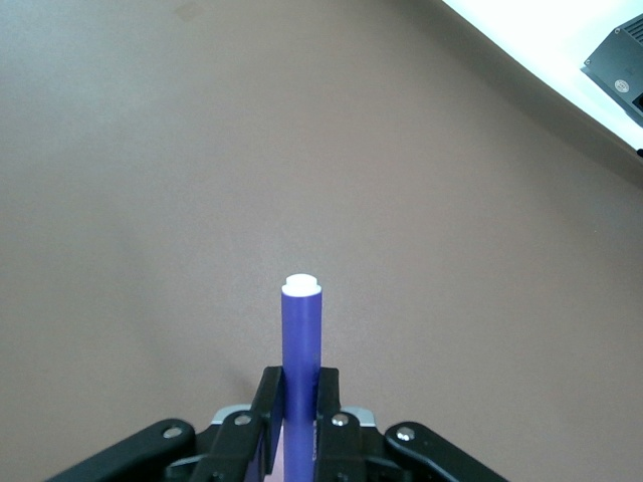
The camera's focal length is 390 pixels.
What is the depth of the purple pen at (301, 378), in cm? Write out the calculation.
Real size ≈ 1.3 cm
Opposite edges: (284, 378), (317, 378)
Apparent size = 317 − 284 = 33 px
Depth = focal length × real size / apparent size = 390 × 1.3 / 33 = 15.4 cm
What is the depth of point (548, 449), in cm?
29.3
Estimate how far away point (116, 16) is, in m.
0.417
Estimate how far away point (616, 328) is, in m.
0.338
